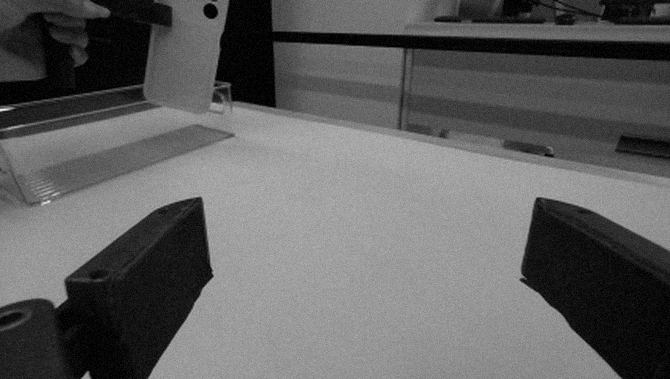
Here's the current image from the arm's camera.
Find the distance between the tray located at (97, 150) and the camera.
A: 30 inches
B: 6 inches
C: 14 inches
C
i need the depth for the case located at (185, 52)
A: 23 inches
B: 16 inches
B
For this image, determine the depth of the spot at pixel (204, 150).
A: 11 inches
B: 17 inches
B
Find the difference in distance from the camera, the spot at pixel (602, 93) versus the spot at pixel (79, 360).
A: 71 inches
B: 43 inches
B
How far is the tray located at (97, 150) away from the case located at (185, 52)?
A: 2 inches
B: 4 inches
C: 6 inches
C
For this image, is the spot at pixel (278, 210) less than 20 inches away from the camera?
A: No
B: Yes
B
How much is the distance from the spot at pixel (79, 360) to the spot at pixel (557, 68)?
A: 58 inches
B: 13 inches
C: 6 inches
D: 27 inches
A
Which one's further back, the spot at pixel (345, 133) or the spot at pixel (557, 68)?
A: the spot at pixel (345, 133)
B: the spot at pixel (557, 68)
B
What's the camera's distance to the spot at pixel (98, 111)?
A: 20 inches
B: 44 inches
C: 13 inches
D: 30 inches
C
